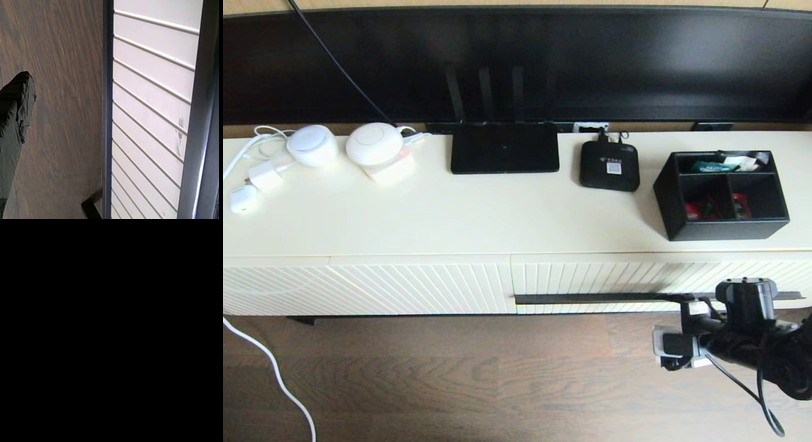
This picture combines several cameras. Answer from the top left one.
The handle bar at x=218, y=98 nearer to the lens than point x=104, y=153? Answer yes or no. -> yes
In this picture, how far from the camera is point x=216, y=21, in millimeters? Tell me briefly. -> Relative to the camera, point x=216, y=21 sits at a depth of 132 mm.
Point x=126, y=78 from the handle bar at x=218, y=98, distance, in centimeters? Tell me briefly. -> Point x=126, y=78 and the handle bar at x=218, y=98 are 12.2 cm apart.
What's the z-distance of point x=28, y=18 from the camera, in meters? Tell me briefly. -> The distance between the lens and point x=28, y=18 is 0.345 m.
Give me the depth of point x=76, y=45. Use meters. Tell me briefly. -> Along the camera's viewing axis, point x=76, y=45 is 0.380 m out.
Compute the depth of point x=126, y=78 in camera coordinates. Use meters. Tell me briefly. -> Point x=126, y=78 sits 0.255 m from the camera.
